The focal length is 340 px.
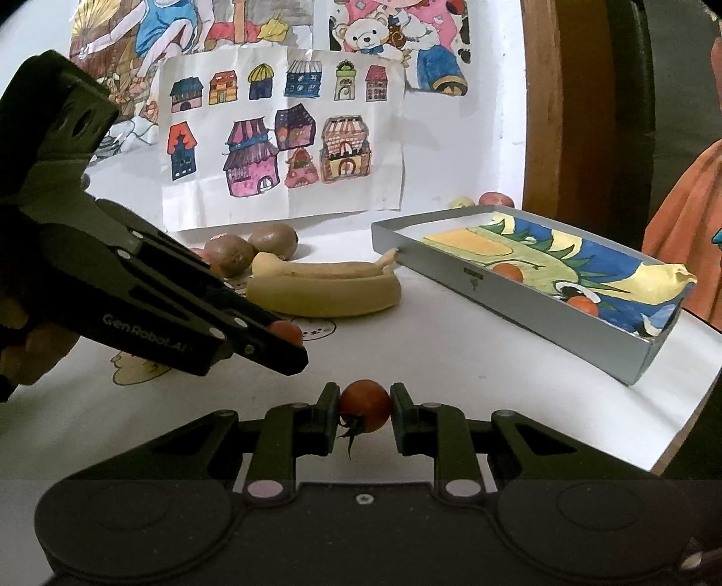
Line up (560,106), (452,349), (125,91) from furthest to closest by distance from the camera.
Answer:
(560,106), (125,91), (452,349)

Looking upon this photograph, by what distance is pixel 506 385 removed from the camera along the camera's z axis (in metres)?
0.203

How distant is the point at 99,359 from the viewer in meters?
0.230

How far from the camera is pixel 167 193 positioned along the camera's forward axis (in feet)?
1.289

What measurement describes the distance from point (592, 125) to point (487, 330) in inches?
20.40

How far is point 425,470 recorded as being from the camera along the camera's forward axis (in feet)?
0.503

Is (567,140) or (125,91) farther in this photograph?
(567,140)

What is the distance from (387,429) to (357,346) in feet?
0.275

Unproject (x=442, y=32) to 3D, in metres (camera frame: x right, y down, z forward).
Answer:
(0.132, -0.477, 0.419)

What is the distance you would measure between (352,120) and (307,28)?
168mm

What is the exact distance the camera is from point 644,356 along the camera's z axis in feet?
0.534

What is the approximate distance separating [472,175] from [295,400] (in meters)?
0.538

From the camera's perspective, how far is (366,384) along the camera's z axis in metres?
0.138

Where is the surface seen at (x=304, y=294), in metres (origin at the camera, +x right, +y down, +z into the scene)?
(-0.049, -0.014, 0.274)

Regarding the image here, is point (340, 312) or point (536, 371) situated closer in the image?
point (536, 371)

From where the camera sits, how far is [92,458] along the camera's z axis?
142 mm

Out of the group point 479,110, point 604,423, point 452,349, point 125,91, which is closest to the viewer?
point 604,423

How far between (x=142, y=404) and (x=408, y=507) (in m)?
0.213

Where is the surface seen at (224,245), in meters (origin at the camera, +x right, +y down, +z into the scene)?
(-0.156, -0.074, 0.348)

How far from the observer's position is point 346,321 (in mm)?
283

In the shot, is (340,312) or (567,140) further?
(567,140)

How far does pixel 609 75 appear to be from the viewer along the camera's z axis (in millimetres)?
412

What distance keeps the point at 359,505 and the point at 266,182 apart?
463 mm
